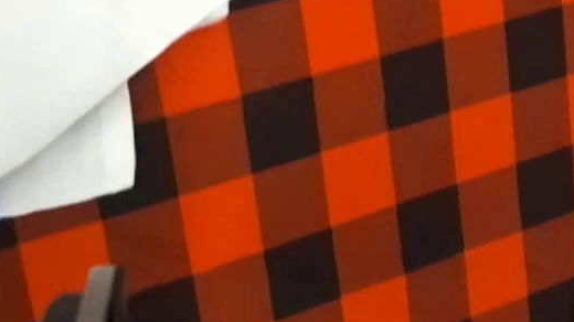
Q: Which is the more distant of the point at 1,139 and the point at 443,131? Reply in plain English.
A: My answer is the point at 443,131.
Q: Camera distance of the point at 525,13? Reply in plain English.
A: It's about 0.47 m away.
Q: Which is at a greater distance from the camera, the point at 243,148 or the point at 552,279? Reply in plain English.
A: The point at 552,279 is further.
